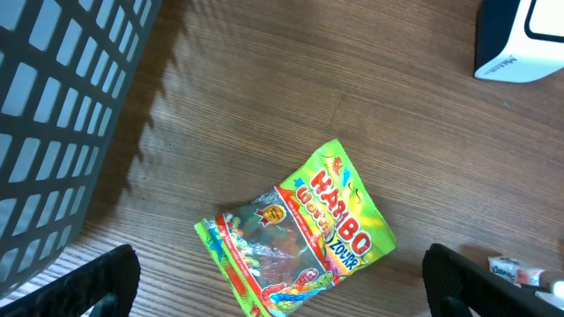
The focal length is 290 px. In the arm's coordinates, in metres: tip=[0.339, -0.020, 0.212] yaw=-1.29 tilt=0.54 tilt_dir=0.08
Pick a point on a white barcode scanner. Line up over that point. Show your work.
White barcode scanner: pixel (520, 36)
Going straight down, the gripper lands at: (258, 206)
Offset right in the image ≈ 0.271 m
Offset up in the image ≈ 0.181 m
Image right, in the arm's axes = (cos(yaw), sin(yaw)) = (cos(-1.29), sin(-1.29)) = (0.277, -0.961)
Image up, in the arm's axes = (-sin(yaw), cos(yaw)) = (0.961, 0.277)
Move = offset right * image right + offset up * image up = 0.271 * (0.277, -0.961) + 0.181 * (0.961, 0.277) = (0.249, -0.210) m
Target = tip + move = (0.339, -0.020) + (0.249, -0.210) = (0.588, -0.230) m
Distance to move = sqrt(0.249^2 + (-0.210)^2) = 0.326 m
Lined up to begin with (within 0.02 m)? 0.326 >= 0.02, so no
